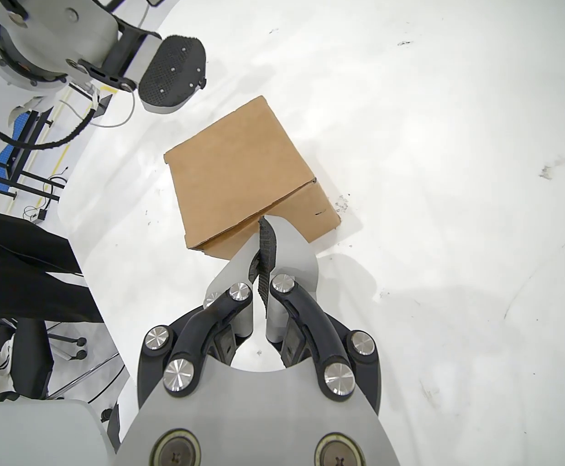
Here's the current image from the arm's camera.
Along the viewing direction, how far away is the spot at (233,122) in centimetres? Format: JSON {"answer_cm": 13.8}
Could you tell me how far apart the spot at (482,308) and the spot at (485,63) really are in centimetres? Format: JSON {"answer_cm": 18.5}
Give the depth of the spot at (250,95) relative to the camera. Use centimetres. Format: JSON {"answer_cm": 26.2}
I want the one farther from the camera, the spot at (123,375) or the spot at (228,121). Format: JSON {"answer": "spot at (123,375)"}
